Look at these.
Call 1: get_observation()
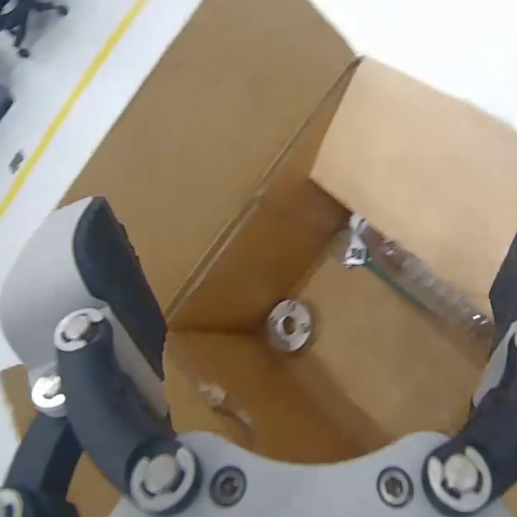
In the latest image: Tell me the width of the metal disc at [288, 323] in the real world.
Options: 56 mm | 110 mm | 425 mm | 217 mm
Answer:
56 mm
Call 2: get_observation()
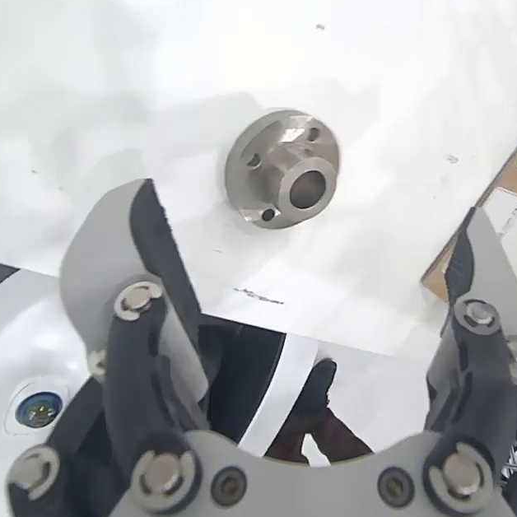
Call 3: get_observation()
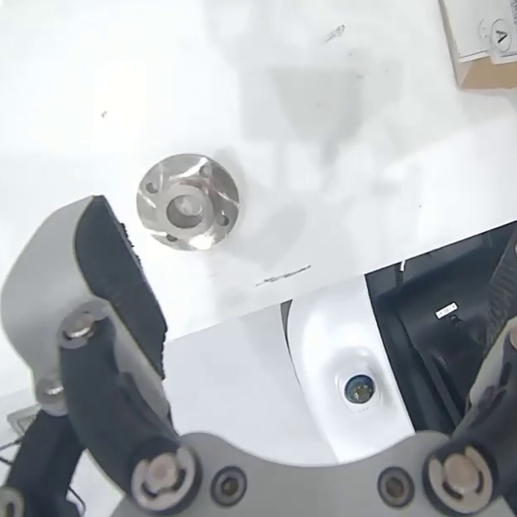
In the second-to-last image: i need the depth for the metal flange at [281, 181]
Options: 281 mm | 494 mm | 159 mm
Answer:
159 mm
